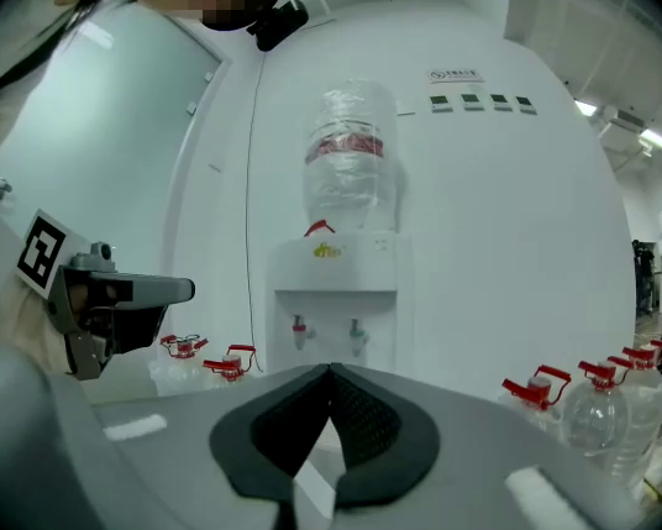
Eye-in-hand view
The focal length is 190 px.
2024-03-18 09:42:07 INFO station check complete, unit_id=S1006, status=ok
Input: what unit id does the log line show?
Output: the unit id is S1006.
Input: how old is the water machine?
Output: can't tell its age just from the photo.
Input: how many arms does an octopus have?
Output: an octopus has eight arms.
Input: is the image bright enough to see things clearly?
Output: yeah, it's brightly lit, though the wide lens bends things quite a bit.
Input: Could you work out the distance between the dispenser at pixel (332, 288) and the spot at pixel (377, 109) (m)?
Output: 0.504 meters
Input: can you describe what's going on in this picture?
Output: a gripper is pointed toward a white water dispenser with a big clear bottle on top, set against a white wall. several clear jugs with red handles sit low on both sides, and another device with a black and white square marker is on the left. there's a frosted glass panel on the left and a more open area off to the right.
